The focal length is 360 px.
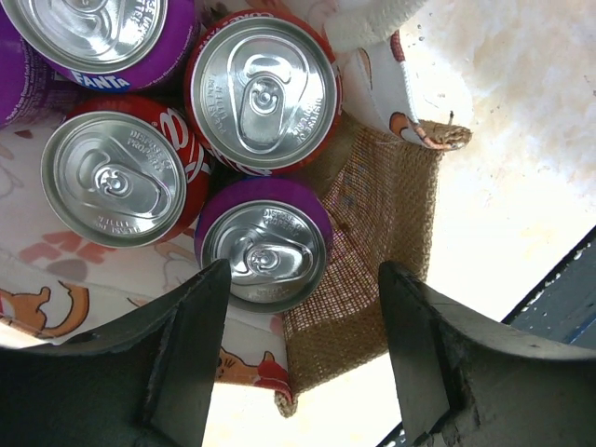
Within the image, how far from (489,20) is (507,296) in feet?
0.72

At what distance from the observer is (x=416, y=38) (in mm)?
238

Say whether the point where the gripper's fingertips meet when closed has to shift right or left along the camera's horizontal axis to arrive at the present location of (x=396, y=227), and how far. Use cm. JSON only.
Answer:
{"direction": "right", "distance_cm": 3.9}

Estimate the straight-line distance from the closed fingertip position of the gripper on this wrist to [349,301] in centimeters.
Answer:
3.1

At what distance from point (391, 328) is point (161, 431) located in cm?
7.9

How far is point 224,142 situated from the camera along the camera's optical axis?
0.14m

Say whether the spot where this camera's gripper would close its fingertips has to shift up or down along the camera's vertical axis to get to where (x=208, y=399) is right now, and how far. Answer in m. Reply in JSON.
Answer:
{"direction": "down", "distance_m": 0.039}

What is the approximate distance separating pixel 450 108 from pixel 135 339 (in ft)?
0.83

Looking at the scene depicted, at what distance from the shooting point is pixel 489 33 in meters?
0.24

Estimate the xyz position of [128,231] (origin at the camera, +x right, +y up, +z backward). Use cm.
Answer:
(-6.9, -0.3, -14.4)

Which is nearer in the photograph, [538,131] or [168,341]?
[168,341]

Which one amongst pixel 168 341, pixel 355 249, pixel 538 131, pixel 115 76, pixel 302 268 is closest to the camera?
pixel 168 341

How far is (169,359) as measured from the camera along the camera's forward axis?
3.34 inches

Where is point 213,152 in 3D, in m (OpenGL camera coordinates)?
(-0.035, 0.029, -0.144)

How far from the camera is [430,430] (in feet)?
0.29

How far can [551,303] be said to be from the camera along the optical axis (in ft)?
1.04

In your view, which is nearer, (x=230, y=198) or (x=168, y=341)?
(x=168, y=341)

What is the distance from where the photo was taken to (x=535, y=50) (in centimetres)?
24.8

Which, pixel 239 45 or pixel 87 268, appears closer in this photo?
pixel 239 45

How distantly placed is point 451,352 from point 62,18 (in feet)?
0.49

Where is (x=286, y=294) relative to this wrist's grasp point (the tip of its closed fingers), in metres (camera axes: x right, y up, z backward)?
(-0.008, -0.011, -0.008)

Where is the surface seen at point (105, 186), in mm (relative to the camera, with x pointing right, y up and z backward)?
(-73, 14, -134)

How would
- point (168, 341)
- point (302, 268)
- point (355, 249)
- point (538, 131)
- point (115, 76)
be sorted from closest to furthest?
point (168, 341) < point (115, 76) < point (302, 268) < point (355, 249) < point (538, 131)

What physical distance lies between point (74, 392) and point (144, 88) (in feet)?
0.37

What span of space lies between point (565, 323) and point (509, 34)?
0.829 ft

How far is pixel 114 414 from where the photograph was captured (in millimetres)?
64

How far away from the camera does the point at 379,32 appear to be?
11.2 centimetres
